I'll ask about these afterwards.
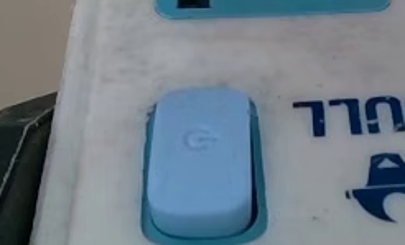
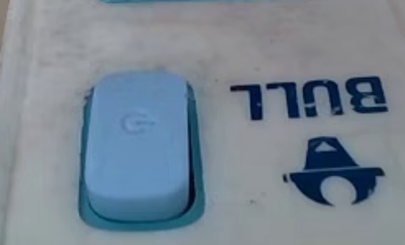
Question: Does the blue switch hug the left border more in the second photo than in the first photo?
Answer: yes

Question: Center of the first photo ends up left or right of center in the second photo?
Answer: left

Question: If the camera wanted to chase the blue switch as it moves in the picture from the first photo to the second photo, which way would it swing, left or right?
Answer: left

